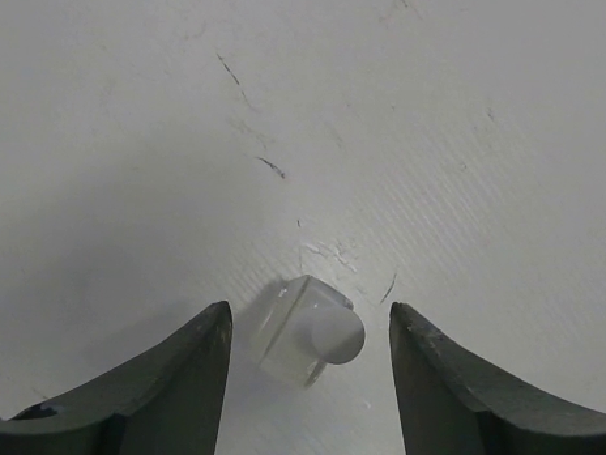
How much distance lies between pixel (x=316, y=392) and pixel (x=385, y=88), point to point in mm?
131
Looking at this photo, what's the depth of pixel (x=269, y=369) in mm?
190
Which is closer to the camera if you compare pixel (x=466, y=132) and pixel (x=316, y=392)?
pixel (x=316, y=392)
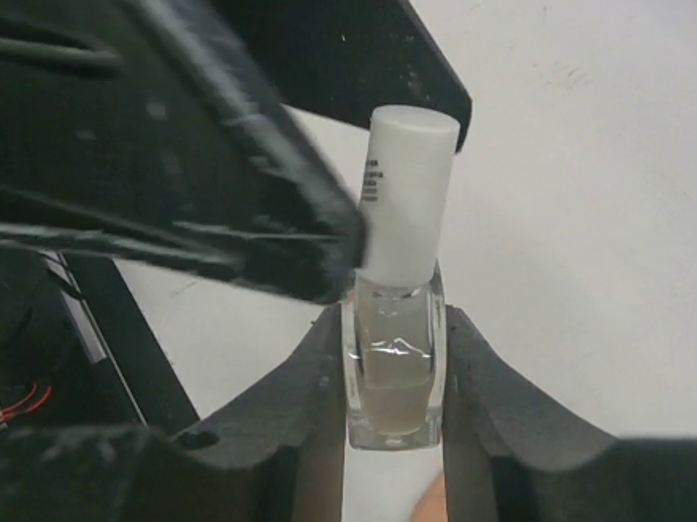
How much distance lies between pixel (x=291, y=32) and the white cap at (x=410, y=194), point to point in mm?
55
Looking at this photo, what's the depth of the white cap at (x=410, y=194) in mm?
109
Which is closer to the camera if you compare pixel (x=648, y=99) and pixel (x=237, y=243)?
pixel (x=237, y=243)
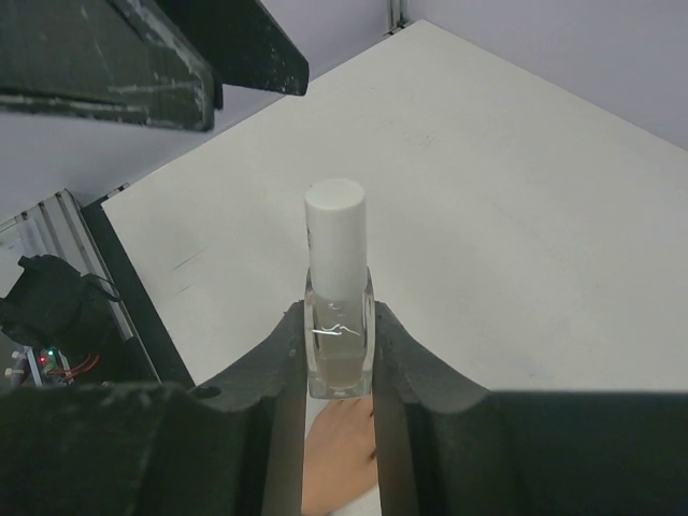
How much distance lies between pixel (x=255, y=51) and pixel (x=631, y=25), point to point in mm?
601
Looking at this photo, what's the depth of pixel (x=518, y=196) in mm?
573
Which is closer to the camera if you compare pixel (x=189, y=255) and pixel (x=79, y=479)?
pixel (x=79, y=479)
